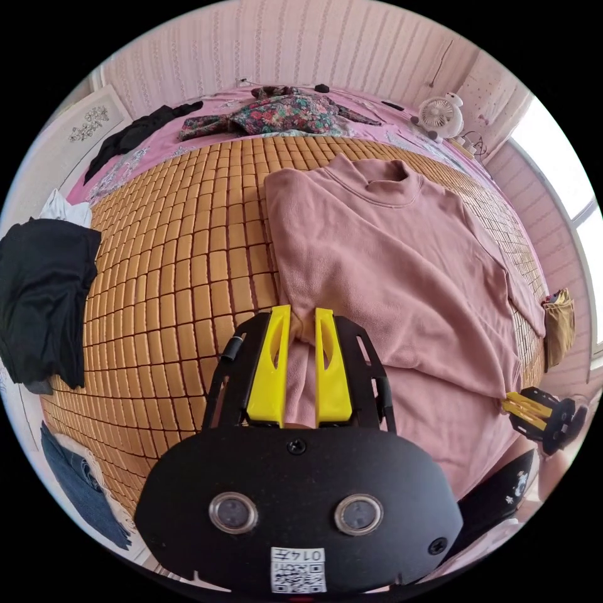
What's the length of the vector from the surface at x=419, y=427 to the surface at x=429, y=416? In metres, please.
0.020m
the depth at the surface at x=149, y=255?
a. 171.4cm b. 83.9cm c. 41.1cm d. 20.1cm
d. 20.1cm
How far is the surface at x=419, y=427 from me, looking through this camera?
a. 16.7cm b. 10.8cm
a. 16.7cm
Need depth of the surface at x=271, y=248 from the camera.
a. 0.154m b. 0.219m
b. 0.219m
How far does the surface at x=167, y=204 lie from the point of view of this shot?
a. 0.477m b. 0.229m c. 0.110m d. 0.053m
b. 0.229m
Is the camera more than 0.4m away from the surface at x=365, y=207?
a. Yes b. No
b. No
